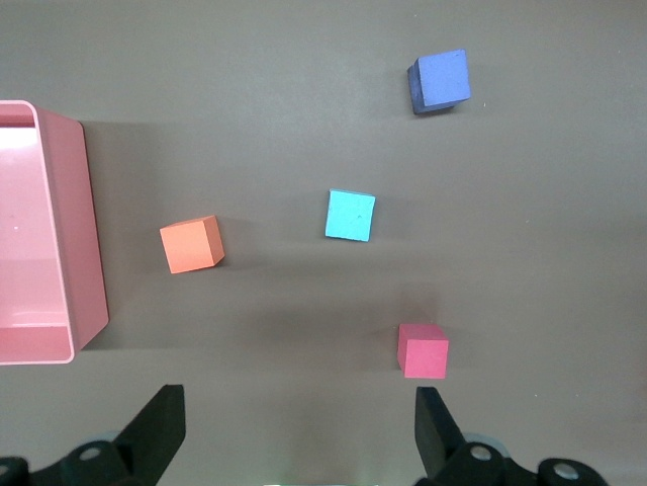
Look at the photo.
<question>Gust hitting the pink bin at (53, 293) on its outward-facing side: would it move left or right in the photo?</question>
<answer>Right.</answer>
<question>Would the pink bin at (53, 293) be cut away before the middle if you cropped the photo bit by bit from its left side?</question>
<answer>Yes.</answer>
